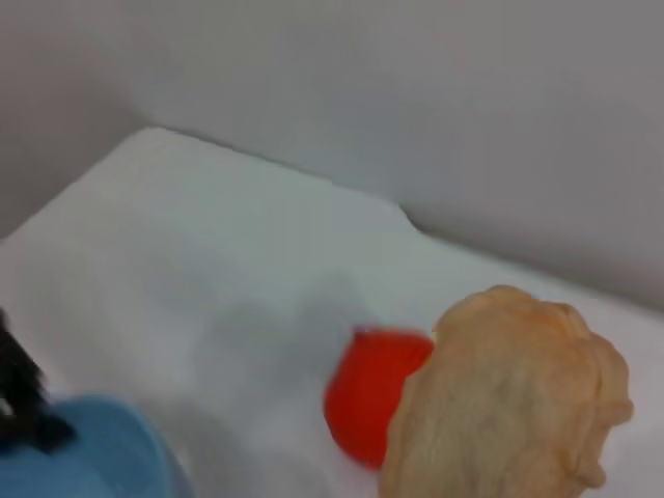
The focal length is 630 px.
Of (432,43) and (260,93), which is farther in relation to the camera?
(260,93)

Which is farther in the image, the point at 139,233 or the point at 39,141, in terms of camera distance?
the point at 39,141

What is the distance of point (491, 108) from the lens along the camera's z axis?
1.357 feet

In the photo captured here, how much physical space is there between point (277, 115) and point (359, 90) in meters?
0.12

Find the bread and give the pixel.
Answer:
(508, 399)

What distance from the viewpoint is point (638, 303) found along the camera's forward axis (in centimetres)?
43.0

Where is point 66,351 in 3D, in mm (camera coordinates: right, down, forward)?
(-230, 85, 535)

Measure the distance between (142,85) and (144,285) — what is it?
0.774 ft

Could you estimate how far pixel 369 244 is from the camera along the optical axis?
1.714ft

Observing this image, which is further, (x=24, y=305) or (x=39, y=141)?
(x=39, y=141)

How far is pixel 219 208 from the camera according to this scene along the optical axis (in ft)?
2.02

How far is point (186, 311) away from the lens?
52.7cm

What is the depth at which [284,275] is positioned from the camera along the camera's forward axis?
52.5cm

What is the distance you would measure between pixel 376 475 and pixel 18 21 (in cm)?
62.2

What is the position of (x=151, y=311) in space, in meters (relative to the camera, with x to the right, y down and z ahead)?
(-0.160, 0.052, 0.539)

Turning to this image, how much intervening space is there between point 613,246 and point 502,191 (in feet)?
0.28

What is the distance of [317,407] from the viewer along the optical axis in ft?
1.40

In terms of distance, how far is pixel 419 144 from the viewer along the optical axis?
489 mm
